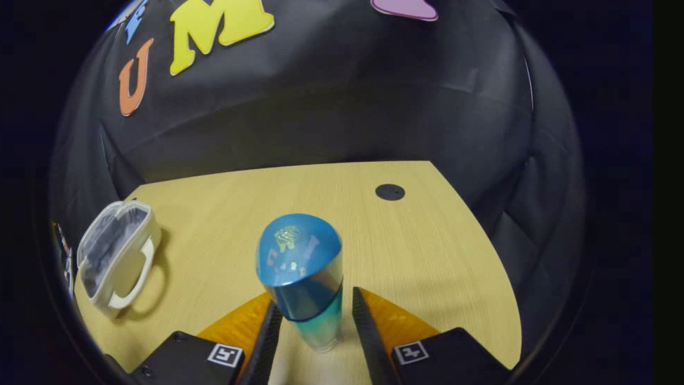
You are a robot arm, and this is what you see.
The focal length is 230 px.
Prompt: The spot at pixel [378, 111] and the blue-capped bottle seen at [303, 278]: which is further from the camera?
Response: The spot at pixel [378, 111]

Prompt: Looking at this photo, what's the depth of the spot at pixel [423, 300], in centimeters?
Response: 23.0 centimeters

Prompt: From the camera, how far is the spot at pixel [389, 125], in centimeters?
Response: 54.8 centimeters

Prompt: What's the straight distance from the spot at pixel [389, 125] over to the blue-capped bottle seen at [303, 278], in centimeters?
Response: 53.8 centimeters

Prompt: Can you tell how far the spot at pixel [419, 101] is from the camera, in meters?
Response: 0.509 meters

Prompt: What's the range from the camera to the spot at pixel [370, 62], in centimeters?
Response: 45.5 centimeters

